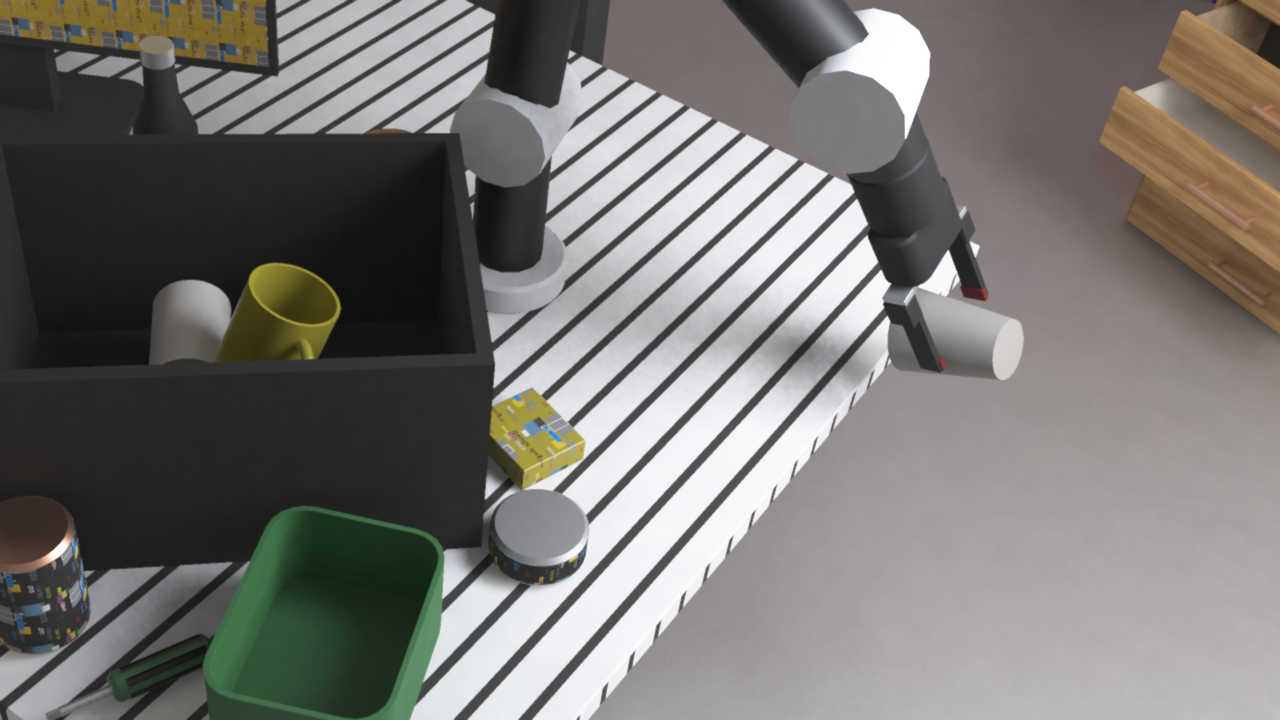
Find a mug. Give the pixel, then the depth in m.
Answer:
[276, 332], 1.253 m

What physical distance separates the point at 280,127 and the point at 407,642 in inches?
28.26

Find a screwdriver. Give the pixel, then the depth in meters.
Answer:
(145, 674), 1.184 meters

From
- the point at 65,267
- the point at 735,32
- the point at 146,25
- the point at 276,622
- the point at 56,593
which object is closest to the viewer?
the point at 56,593

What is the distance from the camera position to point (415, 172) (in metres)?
1.41

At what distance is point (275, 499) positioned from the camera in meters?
1.25

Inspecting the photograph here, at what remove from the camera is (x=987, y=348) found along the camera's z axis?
4.658 feet

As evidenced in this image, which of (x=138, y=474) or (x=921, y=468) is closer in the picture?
(x=138, y=474)

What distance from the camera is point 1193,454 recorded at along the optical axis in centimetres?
242.3

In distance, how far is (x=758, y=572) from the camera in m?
2.15

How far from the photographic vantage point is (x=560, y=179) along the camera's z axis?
1.73 metres

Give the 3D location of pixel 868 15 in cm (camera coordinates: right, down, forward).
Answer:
(18.6, -28.0, 126.4)

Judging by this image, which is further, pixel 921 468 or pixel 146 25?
pixel 921 468

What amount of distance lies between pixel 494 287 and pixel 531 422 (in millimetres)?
180

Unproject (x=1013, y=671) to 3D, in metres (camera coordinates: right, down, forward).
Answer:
(0.499, 0.416, 2.078)

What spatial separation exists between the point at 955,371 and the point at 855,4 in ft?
6.58

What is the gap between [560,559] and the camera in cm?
130.1

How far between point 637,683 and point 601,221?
64.4 centimetres

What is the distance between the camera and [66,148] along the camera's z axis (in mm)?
1326
